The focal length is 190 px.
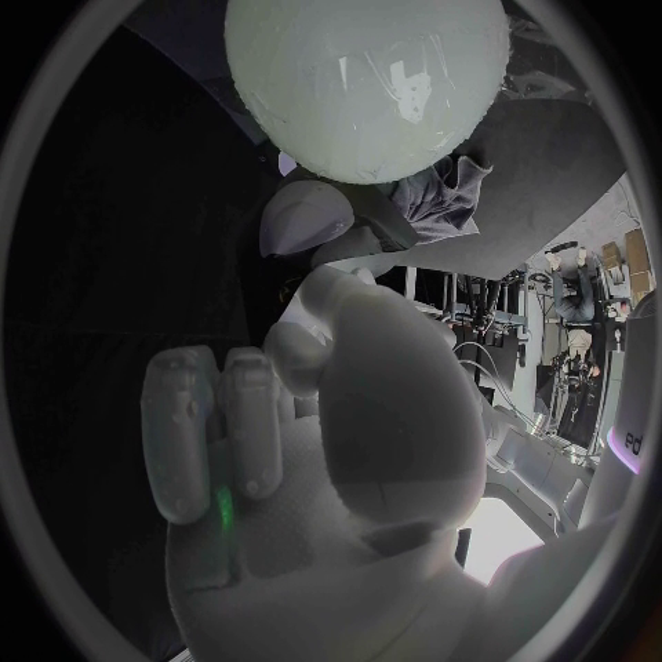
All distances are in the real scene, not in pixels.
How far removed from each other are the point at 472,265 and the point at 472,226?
8.01 inches

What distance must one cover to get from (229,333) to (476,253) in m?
0.807

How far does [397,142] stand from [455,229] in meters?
0.384

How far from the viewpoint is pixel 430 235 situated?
386 millimetres

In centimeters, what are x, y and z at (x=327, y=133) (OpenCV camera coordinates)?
(0.0, -7.1, 6.6)

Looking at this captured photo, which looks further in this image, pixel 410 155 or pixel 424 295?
pixel 424 295

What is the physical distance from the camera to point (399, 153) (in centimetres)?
6.9

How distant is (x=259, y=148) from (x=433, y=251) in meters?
0.481

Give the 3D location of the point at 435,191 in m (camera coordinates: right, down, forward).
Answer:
(0.193, -0.199, 0.262)

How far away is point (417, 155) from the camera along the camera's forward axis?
0.224ft

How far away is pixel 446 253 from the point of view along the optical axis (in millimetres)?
455

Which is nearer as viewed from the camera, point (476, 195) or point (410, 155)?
point (410, 155)

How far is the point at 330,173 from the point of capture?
92 mm

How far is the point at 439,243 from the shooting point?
0.424 meters

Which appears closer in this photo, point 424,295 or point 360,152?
point 360,152

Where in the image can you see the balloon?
(364,83)

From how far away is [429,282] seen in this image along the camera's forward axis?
2170 mm

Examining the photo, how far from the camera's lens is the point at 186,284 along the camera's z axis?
0.433 m
